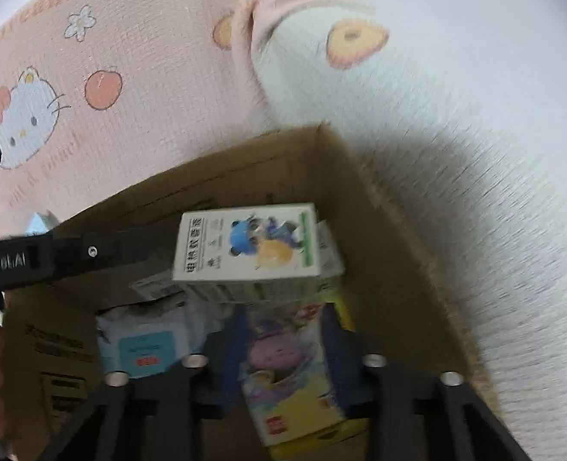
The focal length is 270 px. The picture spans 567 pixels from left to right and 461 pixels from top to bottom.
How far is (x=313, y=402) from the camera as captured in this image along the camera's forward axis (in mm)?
217

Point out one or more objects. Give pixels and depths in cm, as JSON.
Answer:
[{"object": "blue cartoon panda", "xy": [253, 247], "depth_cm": 15.2}, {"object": "cardboard box", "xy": [387, 226], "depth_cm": 13.4}, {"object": "yellow package", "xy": [292, 364], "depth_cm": 23.9}]

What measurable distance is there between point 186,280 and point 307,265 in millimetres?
70

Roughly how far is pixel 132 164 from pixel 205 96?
0.546ft

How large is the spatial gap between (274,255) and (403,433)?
0.116 meters

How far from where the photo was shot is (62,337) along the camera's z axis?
6.81 inches

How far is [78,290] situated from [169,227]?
13.4cm

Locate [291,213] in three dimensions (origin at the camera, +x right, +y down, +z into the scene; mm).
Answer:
(5, -11, 161)

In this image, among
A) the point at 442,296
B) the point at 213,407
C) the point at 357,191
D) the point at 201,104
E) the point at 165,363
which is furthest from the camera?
the point at 201,104

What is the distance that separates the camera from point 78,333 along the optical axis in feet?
0.656

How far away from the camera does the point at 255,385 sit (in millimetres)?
230

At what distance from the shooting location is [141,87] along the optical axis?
0.315 metres

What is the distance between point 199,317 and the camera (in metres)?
0.244

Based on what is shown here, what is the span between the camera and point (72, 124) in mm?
302

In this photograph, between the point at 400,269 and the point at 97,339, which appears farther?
the point at 97,339

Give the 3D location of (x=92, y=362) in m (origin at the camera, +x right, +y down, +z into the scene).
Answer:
(-0.202, 0.138, 0.200)

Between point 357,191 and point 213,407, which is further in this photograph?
point 357,191

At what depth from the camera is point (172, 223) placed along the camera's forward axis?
0.191 m
